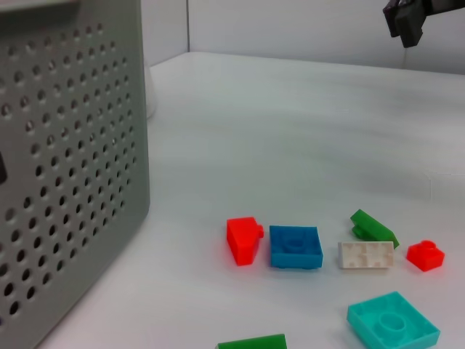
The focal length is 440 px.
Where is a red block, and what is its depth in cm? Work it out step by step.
Position in the image: (244, 233)
Opposite edges: (227, 241), (259, 241)
Size in the image = 259 - 227 = 32 px
True size: about 2.2 cm
Depth = focal length * true size / size in the image = 440 * 2.2 / 32 = 30.3 cm
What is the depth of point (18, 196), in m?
0.182
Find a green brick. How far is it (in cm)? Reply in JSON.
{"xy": [368, 229], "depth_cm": 29.5}
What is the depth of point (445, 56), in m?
0.737
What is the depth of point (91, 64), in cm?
21.7
